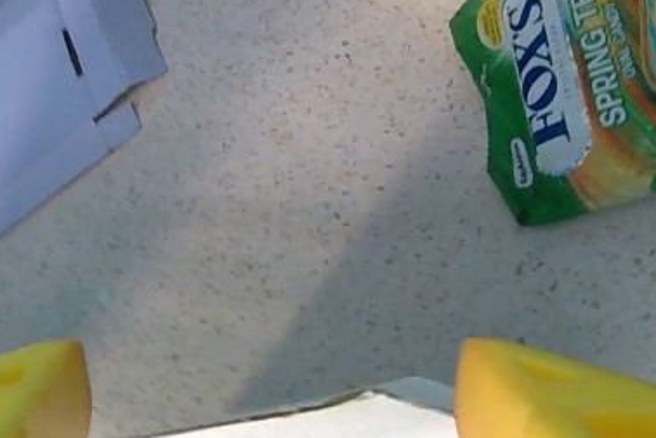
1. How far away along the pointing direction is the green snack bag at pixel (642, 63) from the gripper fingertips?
19.4 centimetres
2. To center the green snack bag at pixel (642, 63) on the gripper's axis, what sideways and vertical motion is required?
15.6 centimetres to the right, 3.0 centimetres down
